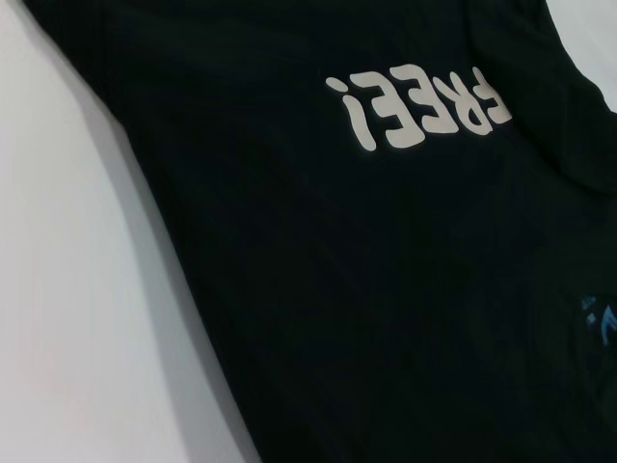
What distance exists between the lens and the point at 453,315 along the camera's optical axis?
0.276m

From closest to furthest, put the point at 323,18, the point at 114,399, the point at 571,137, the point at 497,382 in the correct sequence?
the point at 114,399, the point at 497,382, the point at 323,18, the point at 571,137

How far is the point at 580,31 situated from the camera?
61.5 cm

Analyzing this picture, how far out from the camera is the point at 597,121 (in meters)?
0.448

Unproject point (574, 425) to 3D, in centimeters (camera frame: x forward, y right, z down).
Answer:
(27.9, 12.8, 9.0)

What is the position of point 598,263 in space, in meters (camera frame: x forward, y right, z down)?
(0.371, 0.185, 0.018)

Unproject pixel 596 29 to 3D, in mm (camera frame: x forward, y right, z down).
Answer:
(650, 323, -225)

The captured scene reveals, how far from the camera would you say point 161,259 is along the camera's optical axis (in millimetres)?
217

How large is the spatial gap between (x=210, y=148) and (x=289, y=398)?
10.7 centimetres

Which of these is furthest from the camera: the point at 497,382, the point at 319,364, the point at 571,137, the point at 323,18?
the point at 571,137

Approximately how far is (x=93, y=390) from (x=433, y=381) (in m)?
0.136

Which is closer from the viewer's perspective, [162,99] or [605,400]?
[162,99]

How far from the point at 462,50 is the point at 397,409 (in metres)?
0.298

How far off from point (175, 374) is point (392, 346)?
0.093 metres

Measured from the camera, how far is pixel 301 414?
0.206m

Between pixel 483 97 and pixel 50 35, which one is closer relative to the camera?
pixel 50 35

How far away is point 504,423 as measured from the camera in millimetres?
256

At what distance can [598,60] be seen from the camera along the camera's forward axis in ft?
1.949

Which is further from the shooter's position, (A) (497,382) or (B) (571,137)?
(B) (571,137)

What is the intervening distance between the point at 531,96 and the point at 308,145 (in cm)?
23.0

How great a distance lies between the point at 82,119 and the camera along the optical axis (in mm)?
232

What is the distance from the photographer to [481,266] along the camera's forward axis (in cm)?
30.9

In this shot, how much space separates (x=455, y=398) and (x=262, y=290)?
0.316 feet
